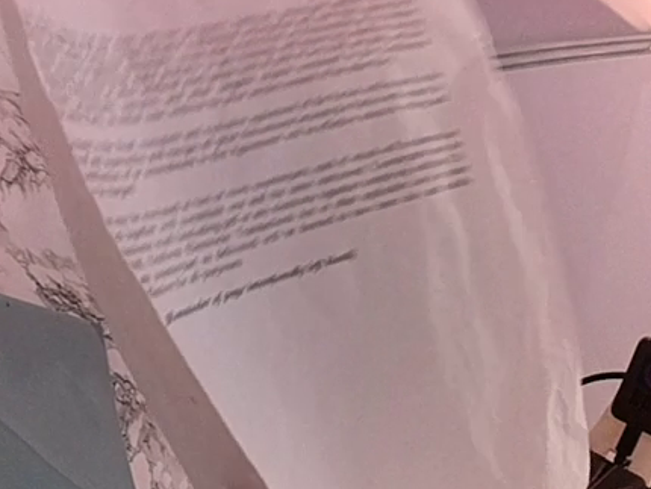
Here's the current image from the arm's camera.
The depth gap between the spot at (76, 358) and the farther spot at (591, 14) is 0.36 metres.
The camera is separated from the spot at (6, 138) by 0.32 metres.
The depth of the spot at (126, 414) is 0.41 metres.
